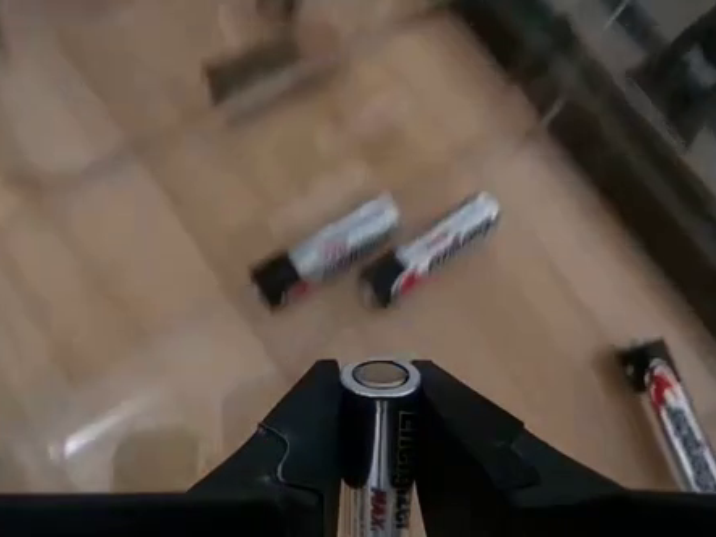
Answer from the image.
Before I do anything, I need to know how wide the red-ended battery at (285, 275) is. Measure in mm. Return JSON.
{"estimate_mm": 14}

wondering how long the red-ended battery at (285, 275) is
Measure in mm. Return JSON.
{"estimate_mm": 54}

